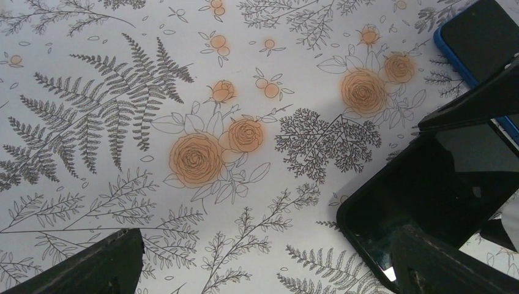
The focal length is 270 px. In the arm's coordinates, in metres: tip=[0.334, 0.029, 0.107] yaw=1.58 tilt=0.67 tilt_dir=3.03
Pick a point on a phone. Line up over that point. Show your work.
Phone: at (476, 39)
Going straight down, the gripper lands at: (254, 225)
Gap right in the image ≈ 0.195 m
Gap up in the image ≈ 0.153 m
Image right, in the arm's axes = (cos(yaw), sin(yaw)) = (cos(1.58), sin(1.58)) = (-0.009, 1.000)
Image up, in the arm's axes = (-sin(yaw), cos(yaw)) = (-1.000, -0.009)
Move = gap right × image right + gap up × image up = 0.195 × (-0.009, 1.000) + 0.153 × (-1.000, -0.009) = (-0.155, 0.194) m
Goal = tip + move = (0.334, 0.029) + (-0.155, 0.194) = (0.179, 0.223) m
Distance to move = √((-0.155)² + 0.194²) = 0.248 m
Already lined up (within 0.02 m)? 0.248 ≥ 0.02, so no
